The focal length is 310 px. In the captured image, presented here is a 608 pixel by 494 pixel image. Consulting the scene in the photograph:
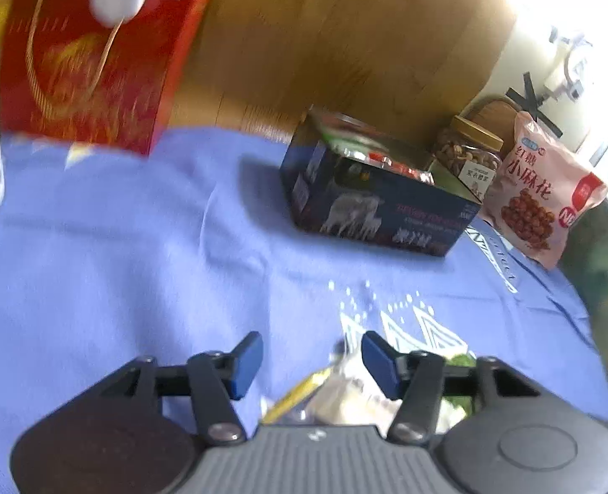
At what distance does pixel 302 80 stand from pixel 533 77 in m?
0.420

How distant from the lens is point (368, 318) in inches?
9.12

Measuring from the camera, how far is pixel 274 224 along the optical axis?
270mm

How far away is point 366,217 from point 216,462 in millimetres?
258

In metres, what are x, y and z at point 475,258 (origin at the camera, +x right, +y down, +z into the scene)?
(0.233, 0.013, 0.380)

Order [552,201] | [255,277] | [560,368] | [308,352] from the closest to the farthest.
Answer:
[308,352] < [255,277] < [560,368] < [552,201]

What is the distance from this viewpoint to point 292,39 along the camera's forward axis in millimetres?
326

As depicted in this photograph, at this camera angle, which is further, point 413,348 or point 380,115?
point 380,115

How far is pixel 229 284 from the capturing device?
0.205 m

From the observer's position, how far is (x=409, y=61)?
1.176ft

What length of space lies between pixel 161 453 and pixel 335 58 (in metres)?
0.423

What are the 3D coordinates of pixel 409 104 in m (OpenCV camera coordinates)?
(0.154, -0.215, 0.414)

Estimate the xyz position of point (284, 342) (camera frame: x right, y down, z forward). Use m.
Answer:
(-0.012, 0.059, 0.189)

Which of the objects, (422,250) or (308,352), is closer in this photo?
(308,352)

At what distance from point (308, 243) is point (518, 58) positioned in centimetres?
48.4

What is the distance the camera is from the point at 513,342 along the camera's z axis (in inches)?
11.00

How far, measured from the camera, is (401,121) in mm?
436

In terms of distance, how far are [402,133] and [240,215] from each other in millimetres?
324

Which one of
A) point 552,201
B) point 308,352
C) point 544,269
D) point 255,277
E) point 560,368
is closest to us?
point 308,352

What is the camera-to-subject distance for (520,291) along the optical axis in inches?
14.51

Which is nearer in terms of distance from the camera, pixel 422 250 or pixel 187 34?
pixel 187 34

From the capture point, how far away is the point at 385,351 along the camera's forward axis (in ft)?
0.352

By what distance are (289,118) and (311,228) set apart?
20.8 centimetres
